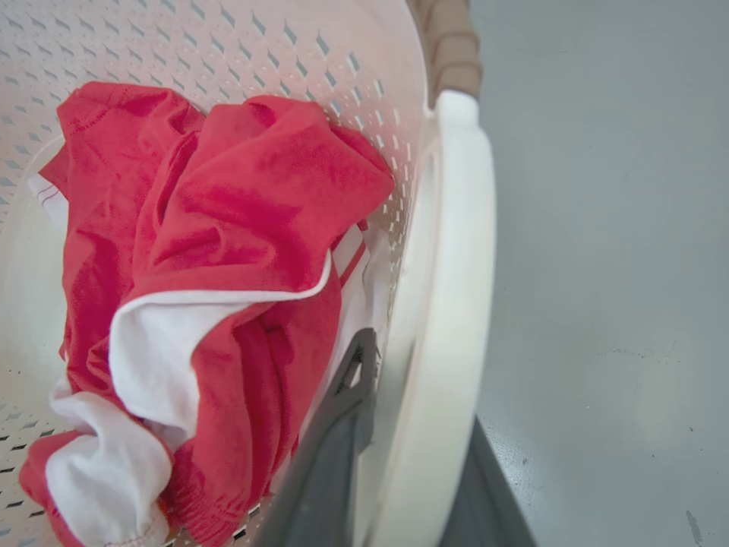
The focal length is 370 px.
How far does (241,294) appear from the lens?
0.437 ft

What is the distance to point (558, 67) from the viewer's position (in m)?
0.333

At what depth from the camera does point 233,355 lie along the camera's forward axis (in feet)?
0.438

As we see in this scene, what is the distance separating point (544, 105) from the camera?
13.02 inches

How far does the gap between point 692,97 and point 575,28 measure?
116 mm

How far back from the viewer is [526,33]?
0.343 metres

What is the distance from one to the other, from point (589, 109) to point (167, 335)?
35.7 cm

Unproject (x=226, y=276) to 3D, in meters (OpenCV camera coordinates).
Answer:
(-0.048, 0.001, 0.134)

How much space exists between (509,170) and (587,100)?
9.0 cm

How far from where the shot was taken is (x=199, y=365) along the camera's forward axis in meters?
0.128

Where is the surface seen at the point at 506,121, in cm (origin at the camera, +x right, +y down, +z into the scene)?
(12.6, -13.4, 33.3)

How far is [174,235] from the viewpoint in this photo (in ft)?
0.457

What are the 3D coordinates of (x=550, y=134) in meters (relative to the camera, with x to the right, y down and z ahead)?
(0.161, -0.120, 0.321)

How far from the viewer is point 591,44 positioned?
32.4 cm

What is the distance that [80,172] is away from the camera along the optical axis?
19.6cm
